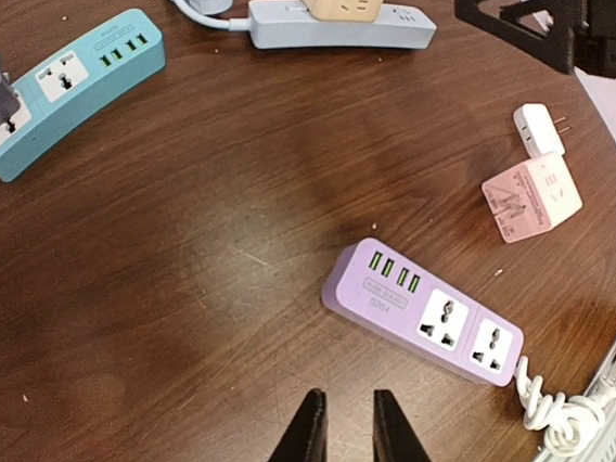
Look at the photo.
<question>Approach-axis distance from fingertips to the small white adapter at 538,133, please.</question>
<answer>29.8 centimetres</answer>
<question>Does the small white adapter at 538,133 appear on the left or right relative to the tool tip?</question>
<answer>Right</answer>
<question>From the gripper's perspective, how far above or below its aim is the small white adapter at 538,133?</question>
<answer>Up by 2.2 centimetres</answer>
